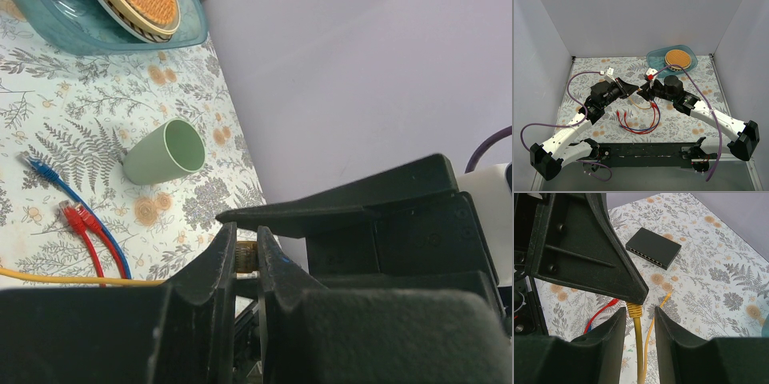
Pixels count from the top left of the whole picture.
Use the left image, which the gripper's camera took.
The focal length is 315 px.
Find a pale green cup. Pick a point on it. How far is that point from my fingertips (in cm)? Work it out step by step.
Where the fingertips would meet: pixel (247, 233), depth ≈ 14.9 cm
Pale green cup: pixel (164, 152), depth ≈ 39.3 cm
Forward = object depth - fingertip depth = 39.3 - 14.9 = 24.4 cm
Right of the fingertips ≈ -10.5 cm
Down from the fingertips ≈ -7.1 cm
Total distance = √(forward² + right² + down²) = √(24.4² + (-10.5)² + (-7.1)²) = 27.5 cm
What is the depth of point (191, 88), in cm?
65.5
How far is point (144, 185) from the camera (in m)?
0.470
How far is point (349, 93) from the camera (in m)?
0.700
